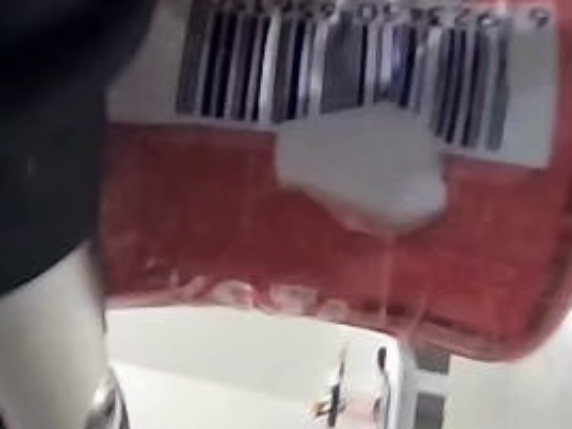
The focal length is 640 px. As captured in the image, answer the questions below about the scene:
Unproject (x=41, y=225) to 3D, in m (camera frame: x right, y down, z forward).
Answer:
(-0.025, 0.001, 0.064)

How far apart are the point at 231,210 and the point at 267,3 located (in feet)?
0.10

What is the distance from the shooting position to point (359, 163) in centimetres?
9.4

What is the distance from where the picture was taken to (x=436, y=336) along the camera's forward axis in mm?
100

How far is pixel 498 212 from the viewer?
0.10m

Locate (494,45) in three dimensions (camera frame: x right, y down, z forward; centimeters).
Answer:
(2.8, -2.3, 9.0)

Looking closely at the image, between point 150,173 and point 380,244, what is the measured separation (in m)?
0.03

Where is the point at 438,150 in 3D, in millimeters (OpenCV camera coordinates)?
(21, -9, 93)

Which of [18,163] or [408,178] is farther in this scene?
[408,178]

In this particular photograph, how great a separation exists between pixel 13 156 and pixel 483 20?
6.5 cm

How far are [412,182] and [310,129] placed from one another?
0.02 m

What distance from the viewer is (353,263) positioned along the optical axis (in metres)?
0.10

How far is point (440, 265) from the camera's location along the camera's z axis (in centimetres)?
9.7

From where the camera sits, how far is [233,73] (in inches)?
3.56

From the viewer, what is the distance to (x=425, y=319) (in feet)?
0.32

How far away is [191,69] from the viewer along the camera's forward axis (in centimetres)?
8.9

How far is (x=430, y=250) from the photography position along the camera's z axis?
9.7 cm

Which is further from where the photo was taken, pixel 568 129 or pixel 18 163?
pixel 568 129

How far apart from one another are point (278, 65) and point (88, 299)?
4.2 centimetres
